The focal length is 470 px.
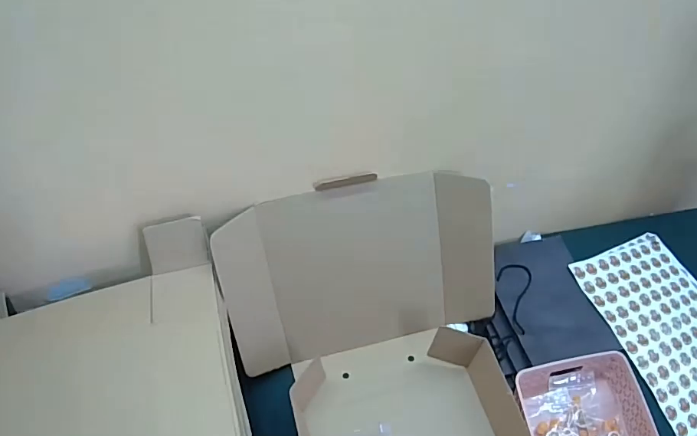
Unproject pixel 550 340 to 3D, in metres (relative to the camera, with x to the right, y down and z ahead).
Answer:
(0.365, 0.210, 0.770)

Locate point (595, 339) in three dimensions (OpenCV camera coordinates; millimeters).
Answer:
(462, 209, 766)

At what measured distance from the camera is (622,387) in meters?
0.703

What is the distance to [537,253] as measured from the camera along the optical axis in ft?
3.066

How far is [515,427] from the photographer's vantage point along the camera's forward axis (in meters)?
0.642

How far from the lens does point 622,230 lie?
3.254ft

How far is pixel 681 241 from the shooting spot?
0.999 metres

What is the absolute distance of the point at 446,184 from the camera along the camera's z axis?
0.787m

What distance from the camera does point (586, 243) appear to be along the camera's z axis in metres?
0.956

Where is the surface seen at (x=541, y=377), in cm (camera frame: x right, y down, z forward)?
(33.4, 26.3, 72.4)

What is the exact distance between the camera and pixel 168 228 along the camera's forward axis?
0.693 m

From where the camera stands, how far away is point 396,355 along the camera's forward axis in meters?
0.818
